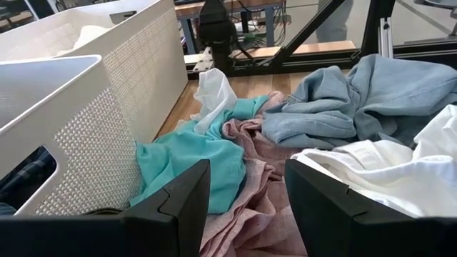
1. Estimate the vertical offset, in the end effector's frame, from the end-effector axis to the pink cloth located at [253, 231]. Tell me briefly.
3.5 in down in the tool frame.
2. Which way is the pink cloth located at [253, 231] from the fingertips, left or right, and how far? Tell me briefly.
That's 0.3 in right.
3. remaining TCP advance to the pink cloth located at [253, 231]? Tell me briefly.
The pink cloth located at [253, 231] is 2.2 in ahead.
